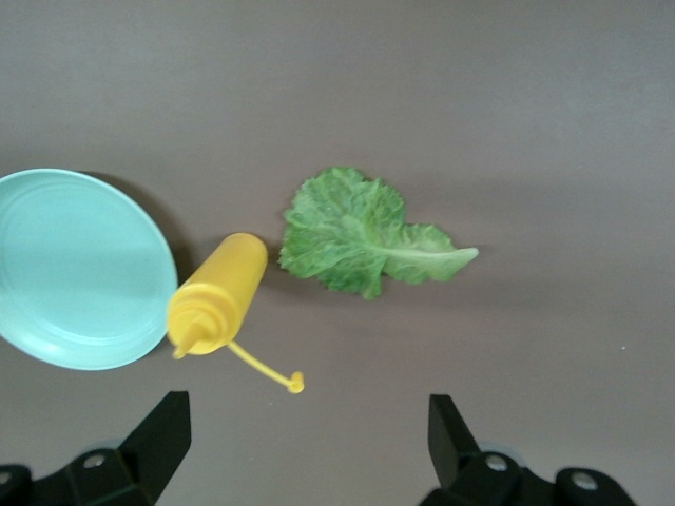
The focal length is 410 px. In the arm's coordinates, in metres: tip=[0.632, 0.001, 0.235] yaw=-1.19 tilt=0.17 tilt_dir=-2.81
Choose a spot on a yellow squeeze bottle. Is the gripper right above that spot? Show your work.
Yellow squeeze bottle: at (209, 306)
Spot straight below the gripper: (327, 252)
Offset right in the image ≈ -0.070 m
Offset up in the image ≈ 0.003 m
Image right, in the arm's axes = (cos(yaw), sin(yaw)) = (cos(-1.19), sin(-1.19)) = (0.372, -0.928)
Image up, in the arm's axes = (-sin(yaw), cos(yaw)) = (0.928, 0.372)
Move = offset right * image right + offset up * image up = -0.070 * (0.372, -0.928) + 0.003 * (0.928, 0.372) = (-0.023, 0.066) m
Goal = tip + move = (0.632, 0.001) + (-0.023, 0.066) = (0.609, 0.067) m
Distance to move = sqrt((-0.023)^2 + 0.066^2) = 0.070 m
Lined up (within 0.02 m)? 0.070 >= 0.02, so no
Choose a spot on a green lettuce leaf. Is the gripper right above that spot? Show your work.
Green lettuce leaf: at (348, 236)
Spot straight below the gripper: (327, 252)
Offset right in the image ≈ 0.019 m
Offset up in the image ≈ 0.015 m
Image right, in the arm's axes = (cos(yaw), sin(yaw)) = (cos(-1.19), sin(-1.19)) = (0.372, -0.928)
Image up, in the arm's axes = (-sin(yaw), cos(yaw)) = (0.928, 0.372)
Move = offset right * image right + offset up * image up = 0.019 * (0.372, -0.928) + 0.015 * (0.928, 0.372) = (0.021, -0.012) m
Goal = tip + move = (0.632, 0.001) + (0.021, -0.012) = (0.653, -0.011) m
Distance to move = sqrt(0.021^2 + (-0.012)^2) = 0.024 m
Lined up (within 0.02 m)? 0.024 >= 0.02, so no
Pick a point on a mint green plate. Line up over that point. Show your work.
Mint green plate: at (88, 268)
Spot straight below the gripper: (327, 252)
Offset right in the image ≈ -0.233 m
Offset up in the image ≈ -0.018 m
Image right, in the arm's axes = (cos(yaw), sin(yaw)) = (cos(-1.19), sin(-1.19)) = (0.372, -0.928)
Image up, in the arm's axes = (-sin(yaw), cos(yaw)) = (0.928, 0.372)
Move = offset right * image right + offset up * image up = -0.233 * (0.372, -0.928) + (-0.018) * (0.928, 0.372) = (-0.103, 0.210) m
Goal = tip + move = (0.632, 0.001) + (-0.103, 0.210) = (0.529, 0.211) m
Distance to move = sqrt((-0.103)^2 + 0.210^2) = 0.234 m
Already lined up (within 0.02 m)? 0.234 >= 0.02, so no
